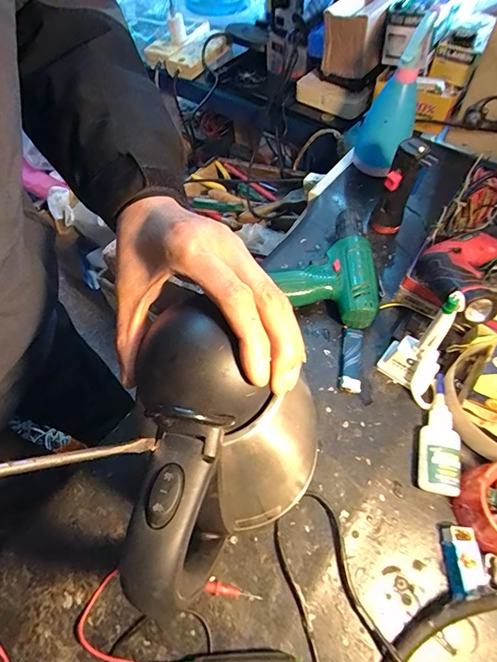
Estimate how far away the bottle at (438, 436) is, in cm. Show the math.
Edges: (441, 374), (436, 494)
Physical size across the view ≈ 12.8 cm
Apparent size = sqrt((441 - 436)^2 + (494 - 374)^2) = 120 px
Focal length ≈ 390 px
Depth = focal length * physical size / apparent size = 390 * 12.8 / 120 = 41.6 cm
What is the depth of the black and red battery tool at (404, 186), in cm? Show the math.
Edges: (420, 137), (378, 234)
Physical size across the view ≈ 14.4 cm
Apparent size = sqrt((420 - 378)^2 + (234 - 137)^2) = 106 px
Depth = focal length * physical size / apparent size = 390 * 14.4 / 106 = 53.0 cm
